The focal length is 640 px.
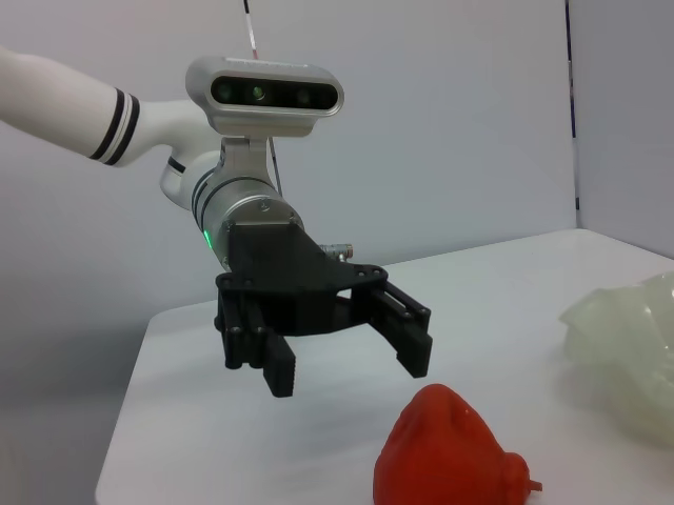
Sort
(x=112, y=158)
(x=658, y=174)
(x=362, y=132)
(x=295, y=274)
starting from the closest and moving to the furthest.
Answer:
(x=295, y=274)
(x=112, y=158)
(x=658, y=174)
(x=362, y=132)

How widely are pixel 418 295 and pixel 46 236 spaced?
0.458 m

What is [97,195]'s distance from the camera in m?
0.785

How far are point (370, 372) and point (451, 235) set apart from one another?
374mm

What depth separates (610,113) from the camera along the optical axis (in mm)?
787

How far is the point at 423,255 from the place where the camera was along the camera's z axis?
2.934 ft

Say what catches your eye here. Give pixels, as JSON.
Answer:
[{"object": "orange", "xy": [452, 458]}]

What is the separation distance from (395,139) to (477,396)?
434 mm

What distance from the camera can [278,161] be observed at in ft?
2.721

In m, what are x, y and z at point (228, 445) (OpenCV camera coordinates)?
(-0.087, 0.145, 0.483)

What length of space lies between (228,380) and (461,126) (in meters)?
0.468

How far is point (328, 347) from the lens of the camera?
63.2 centimetres

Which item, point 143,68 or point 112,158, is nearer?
point 112,158

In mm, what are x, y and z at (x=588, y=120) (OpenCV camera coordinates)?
(317, -173, 836)

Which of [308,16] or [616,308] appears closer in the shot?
[616,308]

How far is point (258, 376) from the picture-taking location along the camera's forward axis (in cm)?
59.3

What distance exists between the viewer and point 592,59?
79.9 cm

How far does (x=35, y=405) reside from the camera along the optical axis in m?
0.845
